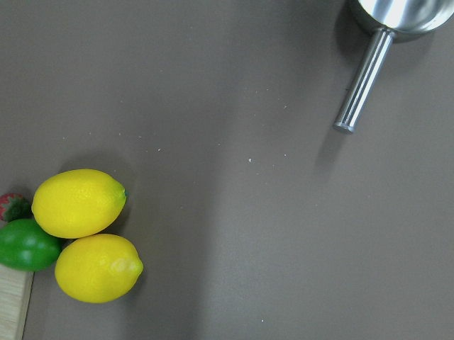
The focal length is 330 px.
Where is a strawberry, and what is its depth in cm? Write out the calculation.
Position in the image: (15, 205)
Opposite edges: (15, 193), (15, 219)
Apparent span = 219 - 193 = 26 px
Actual span: about 2.7 cm
Distance = focal length * actual span / apparent span = 330 * 2.7 / 26 = 34.3 cm
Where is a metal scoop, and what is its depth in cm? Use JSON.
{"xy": [391, 20], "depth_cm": 30.2}
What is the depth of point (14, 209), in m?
0.343
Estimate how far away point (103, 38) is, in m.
0.347
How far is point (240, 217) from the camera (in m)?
0.349
